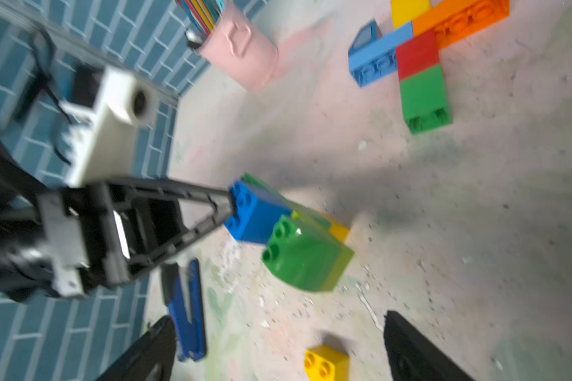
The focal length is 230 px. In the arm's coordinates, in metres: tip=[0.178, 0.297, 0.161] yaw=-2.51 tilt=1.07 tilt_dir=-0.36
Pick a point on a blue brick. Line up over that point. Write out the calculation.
Blue brick: at (260, 208)
Spot straight below the gripper: (401, 305)
Gap right in the image ≈ -0.033 m
Gap up in the image ≈ 0.058 m
Image right, in the arm's axes = (cos(yaw), sin(yaw)) = (cos(-2.51), sin(-2.51)) = (-0.807, -0.590)
Image up, in the arm's axes = (-sin(yaw), cos(yaw)) = (0.590, -0.807)
Move = gap right × image right + gap up × image up = -0.033 × (-0.807, -0.590) + 0.058 × (0.590, -0.807) = (0.061, -0.027) m
Target = tip + move = (0.178, 0.297) + (0.061, -0.027) = (0.239, 0.270) m
Distance to move = √(0.061² + (-0.027)²) = 0.067 m
Lined up already (within 0.02 m)? 0.067 ≥ 0.02, so no
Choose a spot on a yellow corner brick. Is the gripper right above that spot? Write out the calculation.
Yellow corner brick: at (325, 363)
Spot straight below the gripper: (401, 305)
Gap right in the image ≈ -0.061 m
Gap up in the image ≈ -0.046 m
Image right, in the arm's axes = (cos(yaw), sin(yaw)) = (cos(-2.51), sin(-2.51)) = (-0.807, -0.590)
Image up, in the arm's axes = (-sin(yaw), cos(yaw)) = (0.590, -0.807)
Move = gap right × image right + gap up × image up = -0.061 × (-0.807, -0.590) + (-0.046) × (0.590, -0.807) = (0.022, 0.073) m
Target = tip + move = (0.178, 0.297) + (0.022, 0.073) = (0.200, 0.370) m
Distance to move = √(0.022² + 0.073²) = 0.076 m
Lined up (within 0.02 m)? 0.076 ≥ 0.02, so no
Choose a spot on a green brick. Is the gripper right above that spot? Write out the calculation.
Green brick: at (426, 110)
Spot straight below the gripper: (401, 305)
Gap right in the image ≈ 0.054 m
Gap up in the image ≈ 0.143 m
Image right, in the arm's axes = (cos(yaw), sin(yaw)) = (cos(-2.51), sin(-2.51)) = (-0.807, -0.590)
Image up, in the arm's axes = (-sin(yaw), cos(yaw)) = (0.590, -0.807)
Move = gap right × image right + gap up × image up = 0.054 × (-0.807, -0.590) + 0.143 × (0.590, -0.807) = (0.041, -0.147) m
Target = tip + move = (0.178, 0.297) + (0.041, -0.147) = (0.219, 0.150) m
Distance to move = √(0.041² + (-0.147)²) = 0.153 m
Lined up (within 0.02 m)? 0.153 ≥ 0.02, so no
